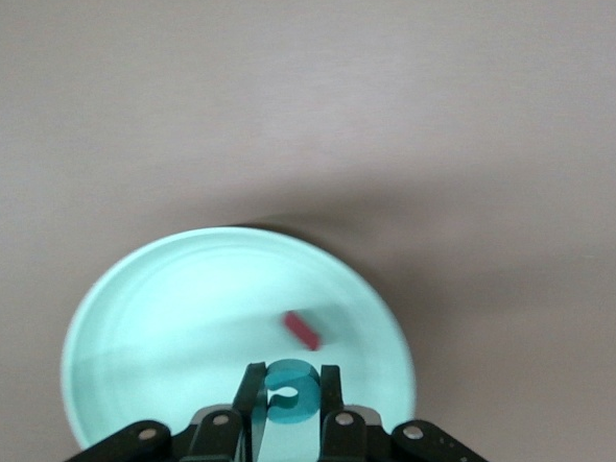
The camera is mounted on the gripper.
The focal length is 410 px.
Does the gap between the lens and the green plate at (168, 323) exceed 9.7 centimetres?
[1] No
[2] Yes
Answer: 2
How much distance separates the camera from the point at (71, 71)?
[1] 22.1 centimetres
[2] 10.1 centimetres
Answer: 1
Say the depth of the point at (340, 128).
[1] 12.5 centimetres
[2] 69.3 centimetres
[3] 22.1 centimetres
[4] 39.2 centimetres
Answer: 3
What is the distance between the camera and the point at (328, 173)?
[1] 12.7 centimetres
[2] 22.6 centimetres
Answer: 2
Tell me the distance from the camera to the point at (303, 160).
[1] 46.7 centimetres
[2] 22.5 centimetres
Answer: 2
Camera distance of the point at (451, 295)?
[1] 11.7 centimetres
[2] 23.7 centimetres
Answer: 2
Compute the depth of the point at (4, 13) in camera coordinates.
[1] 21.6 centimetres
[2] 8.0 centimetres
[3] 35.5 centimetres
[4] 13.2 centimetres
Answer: 1
